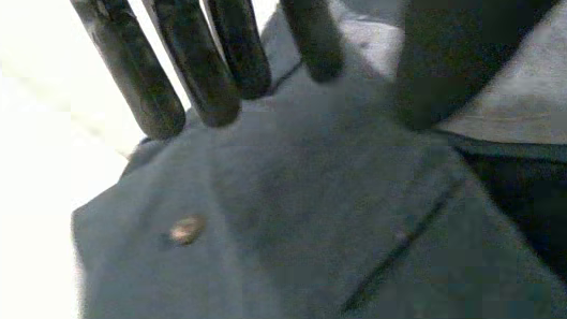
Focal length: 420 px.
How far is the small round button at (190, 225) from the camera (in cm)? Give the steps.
True size ≈ 1.7 cm
Endpoints: (174, 242), (200, 216)
Size in pixels = √((200 − 174)² + (242 − 216)²) = 37 px
Depth = focal length × true size / size in pixels = 420 × 1.7 / 37 = 19.3 cm
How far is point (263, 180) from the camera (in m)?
0.189
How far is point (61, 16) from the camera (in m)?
0.462
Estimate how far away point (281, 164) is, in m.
0.190
